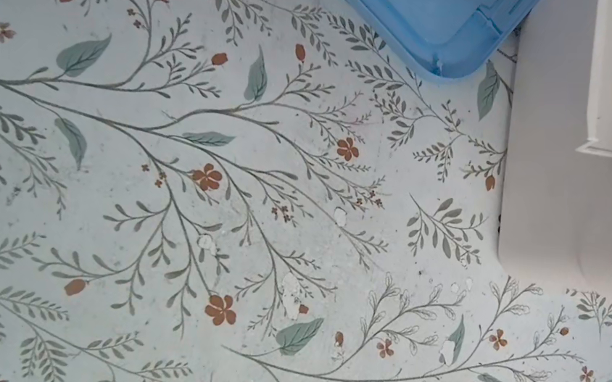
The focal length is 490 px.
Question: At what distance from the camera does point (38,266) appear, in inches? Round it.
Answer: 12 inches

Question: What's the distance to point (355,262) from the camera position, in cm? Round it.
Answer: 32 centimeters

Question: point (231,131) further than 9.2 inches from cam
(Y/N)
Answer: Y

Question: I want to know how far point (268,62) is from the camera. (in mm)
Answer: 336 millimeters

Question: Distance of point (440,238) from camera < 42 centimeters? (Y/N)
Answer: Y

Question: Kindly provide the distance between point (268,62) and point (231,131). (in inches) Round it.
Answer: 2 inches

